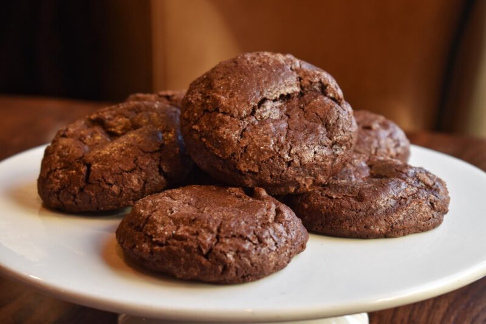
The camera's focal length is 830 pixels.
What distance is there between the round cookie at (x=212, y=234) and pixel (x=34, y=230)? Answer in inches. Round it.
Approx. 4 in.
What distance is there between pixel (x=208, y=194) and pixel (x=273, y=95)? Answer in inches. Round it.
Approx. 2 in.
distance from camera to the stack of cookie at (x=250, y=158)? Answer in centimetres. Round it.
Approx. 36 cm.
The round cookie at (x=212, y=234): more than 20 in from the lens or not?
No.
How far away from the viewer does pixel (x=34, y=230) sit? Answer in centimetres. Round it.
Approx. 37 cm.
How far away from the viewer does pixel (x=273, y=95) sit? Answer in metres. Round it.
Approx. 0.38 m.
